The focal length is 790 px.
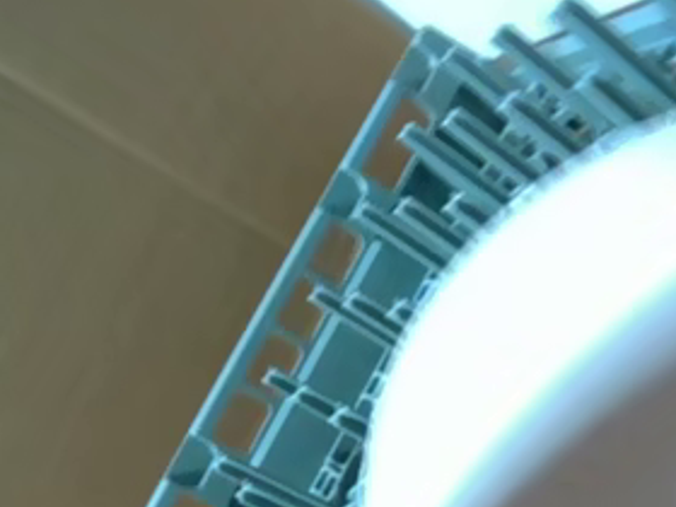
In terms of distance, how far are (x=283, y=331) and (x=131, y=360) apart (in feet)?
0.637

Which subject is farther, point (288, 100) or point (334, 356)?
point (288, 100)

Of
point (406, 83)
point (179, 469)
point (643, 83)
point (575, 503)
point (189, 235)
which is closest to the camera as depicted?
point (575, 503)

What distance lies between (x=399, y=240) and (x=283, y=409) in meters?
0.125

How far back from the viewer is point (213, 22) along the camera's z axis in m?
0.630

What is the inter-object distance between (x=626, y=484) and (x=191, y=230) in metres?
0.535

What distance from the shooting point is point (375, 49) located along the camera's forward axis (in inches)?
26.80

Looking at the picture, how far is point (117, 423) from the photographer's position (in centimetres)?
61.5

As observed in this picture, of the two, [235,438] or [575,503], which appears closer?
[575,503]

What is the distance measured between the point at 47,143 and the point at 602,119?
0.396m

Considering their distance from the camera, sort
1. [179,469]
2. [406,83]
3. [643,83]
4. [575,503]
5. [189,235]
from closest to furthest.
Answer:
[575,503] → [643,83] → [179,469] → [406,83] → [189,235]

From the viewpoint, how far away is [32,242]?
1.929 ft

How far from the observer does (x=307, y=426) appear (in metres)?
0.475

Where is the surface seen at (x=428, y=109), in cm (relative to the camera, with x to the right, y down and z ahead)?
(5.7, -9.0, 50.5)

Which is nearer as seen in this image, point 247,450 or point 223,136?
point 247,450

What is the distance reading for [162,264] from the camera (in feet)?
2.044

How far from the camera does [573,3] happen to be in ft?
1.187

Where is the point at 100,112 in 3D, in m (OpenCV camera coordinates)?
(-0.181, -0.107, 0.602)

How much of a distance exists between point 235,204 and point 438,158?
0.231m

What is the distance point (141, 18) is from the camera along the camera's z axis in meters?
0.610

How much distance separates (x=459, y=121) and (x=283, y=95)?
8.57 inches

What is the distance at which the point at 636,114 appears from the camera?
39.3 centimetres

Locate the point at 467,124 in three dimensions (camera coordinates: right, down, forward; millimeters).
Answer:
(77, -76, 473)
